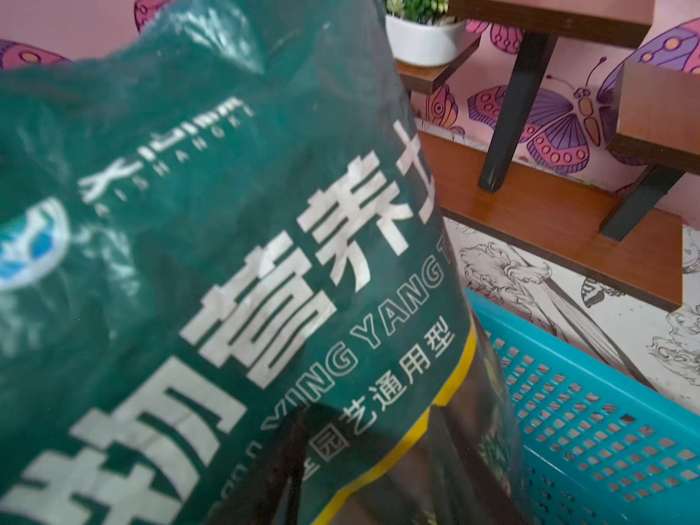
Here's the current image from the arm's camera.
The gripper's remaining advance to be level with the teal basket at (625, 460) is 6 cm.
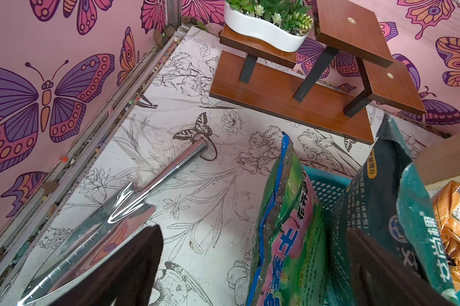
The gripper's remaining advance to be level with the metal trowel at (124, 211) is 15 cm.
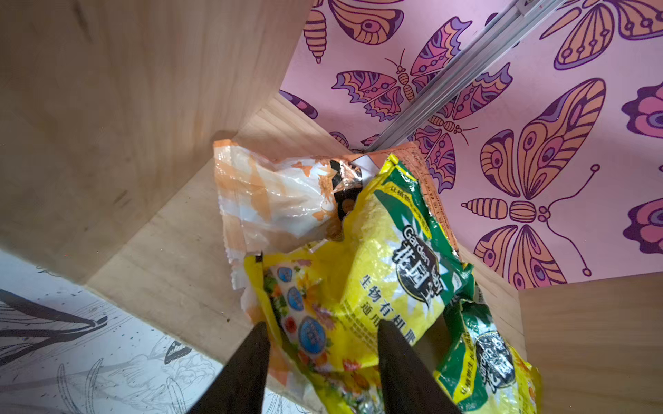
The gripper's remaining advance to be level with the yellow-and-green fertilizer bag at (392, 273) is 4 cm.
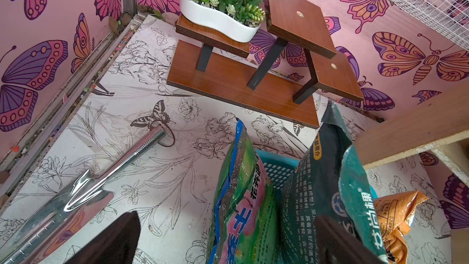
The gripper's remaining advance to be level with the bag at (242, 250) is 6 cm.
